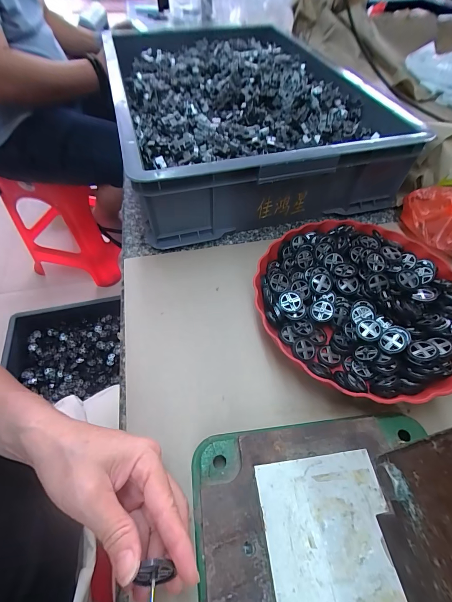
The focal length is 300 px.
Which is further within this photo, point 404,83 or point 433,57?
point 433,57

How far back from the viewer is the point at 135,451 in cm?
21.0

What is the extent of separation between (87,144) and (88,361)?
684 mm

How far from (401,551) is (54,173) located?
1093 mm

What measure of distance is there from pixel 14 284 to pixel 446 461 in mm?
2216

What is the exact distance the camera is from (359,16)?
2.263 ft

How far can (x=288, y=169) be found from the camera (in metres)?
0.372

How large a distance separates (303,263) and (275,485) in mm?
249

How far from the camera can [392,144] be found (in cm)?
39.4

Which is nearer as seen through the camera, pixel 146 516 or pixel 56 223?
pixel 146 516

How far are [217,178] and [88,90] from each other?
0.673 m

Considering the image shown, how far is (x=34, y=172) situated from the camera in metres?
0.903

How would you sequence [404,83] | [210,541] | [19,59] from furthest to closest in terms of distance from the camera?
[19,59], [404,83], [210,541]

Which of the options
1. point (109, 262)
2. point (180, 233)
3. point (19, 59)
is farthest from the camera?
point (109, 262)

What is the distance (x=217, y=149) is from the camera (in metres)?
0.421

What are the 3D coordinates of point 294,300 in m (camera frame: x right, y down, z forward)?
(0.083, -0.001, 0.357)

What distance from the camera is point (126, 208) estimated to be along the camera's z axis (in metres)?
0.498

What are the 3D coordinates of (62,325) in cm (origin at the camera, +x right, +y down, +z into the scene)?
(-60.3, 8.9, 109.6)

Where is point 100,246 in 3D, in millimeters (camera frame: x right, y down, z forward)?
(-502, -218, 1188)

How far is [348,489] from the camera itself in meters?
0.226

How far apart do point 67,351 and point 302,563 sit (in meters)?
1.046

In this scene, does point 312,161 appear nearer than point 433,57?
Yes

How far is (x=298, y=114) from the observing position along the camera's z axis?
0.483m
